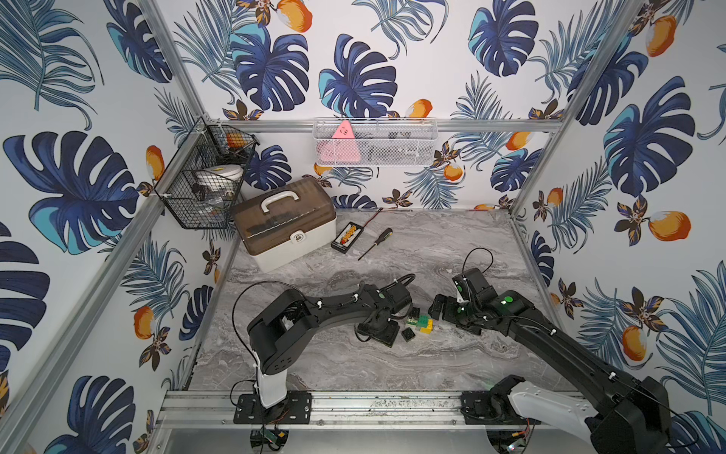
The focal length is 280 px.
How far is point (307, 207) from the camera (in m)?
0.945
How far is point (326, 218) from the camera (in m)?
1.004
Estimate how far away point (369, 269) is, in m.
1.050
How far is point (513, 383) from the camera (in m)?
0.667
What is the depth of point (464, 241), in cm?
113.5
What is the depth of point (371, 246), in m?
1.107
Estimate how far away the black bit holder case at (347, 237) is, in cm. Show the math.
Endpoints: (336, 250), (358, 224)
Physical span ≈ 13.9 cm
Span in pixels = √((358 - 336)² + (250 - 224)²) = 34 px
Distance = focal length × physical span / span in pixels = 280 × 13.9 / 34 = 114.5 cm
